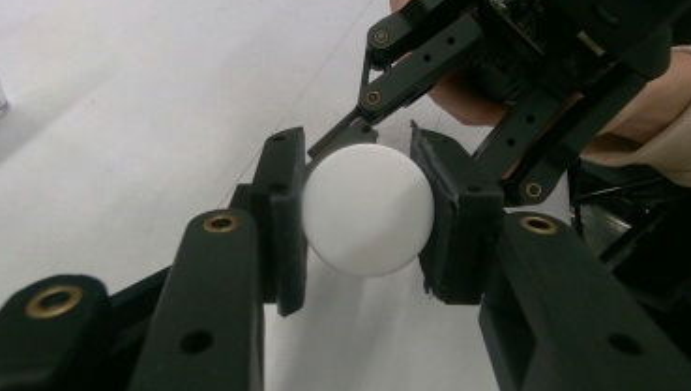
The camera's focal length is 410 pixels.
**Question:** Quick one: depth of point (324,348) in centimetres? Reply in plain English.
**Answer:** Around 17.1 cm.

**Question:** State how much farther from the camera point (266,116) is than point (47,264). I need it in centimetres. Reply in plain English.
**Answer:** Roughly 9.0 cm.

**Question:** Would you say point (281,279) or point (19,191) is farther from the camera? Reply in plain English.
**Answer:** It's point (19,191).

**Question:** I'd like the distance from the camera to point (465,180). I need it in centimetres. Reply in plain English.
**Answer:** That's 7.5 cm.

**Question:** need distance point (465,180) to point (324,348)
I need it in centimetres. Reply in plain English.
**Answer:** It's about 12.2 cm.

